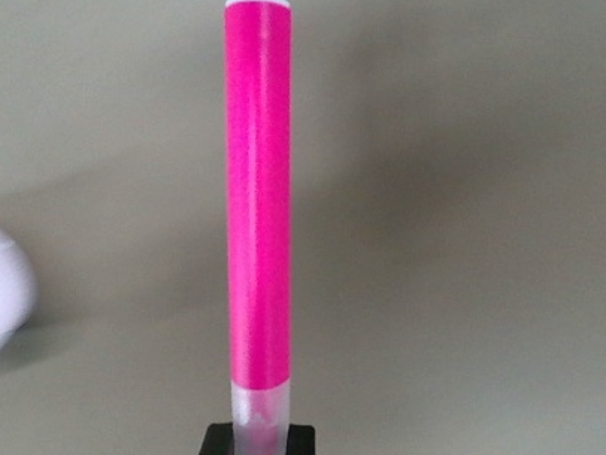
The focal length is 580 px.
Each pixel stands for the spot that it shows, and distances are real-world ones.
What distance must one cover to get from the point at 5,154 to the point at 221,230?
109 mm

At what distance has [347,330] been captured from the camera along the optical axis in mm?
310

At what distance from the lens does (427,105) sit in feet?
0.82

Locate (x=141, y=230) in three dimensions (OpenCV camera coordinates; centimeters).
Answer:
(-8.1, 0.2, 28.9)

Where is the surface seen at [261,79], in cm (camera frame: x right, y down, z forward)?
(-0.9, -3.2, 12.5)

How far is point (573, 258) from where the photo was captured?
28.2 cm

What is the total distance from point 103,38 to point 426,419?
26.5 cm

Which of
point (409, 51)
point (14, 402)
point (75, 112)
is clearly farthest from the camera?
point (14, 402)

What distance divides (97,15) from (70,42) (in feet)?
0.06

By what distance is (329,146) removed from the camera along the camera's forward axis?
263mm

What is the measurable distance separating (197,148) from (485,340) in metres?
0.18

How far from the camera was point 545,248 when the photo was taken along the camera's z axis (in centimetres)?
28.0

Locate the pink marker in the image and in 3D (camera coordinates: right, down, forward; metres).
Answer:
[258,220], at (-0.010, -0.002, 0.133)

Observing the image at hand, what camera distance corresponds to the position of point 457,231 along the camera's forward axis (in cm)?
27.9

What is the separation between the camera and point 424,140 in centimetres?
25.9

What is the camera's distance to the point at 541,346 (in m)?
0.31

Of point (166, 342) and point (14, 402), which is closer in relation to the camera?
point (166, 342)

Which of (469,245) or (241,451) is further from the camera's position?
(469,245)
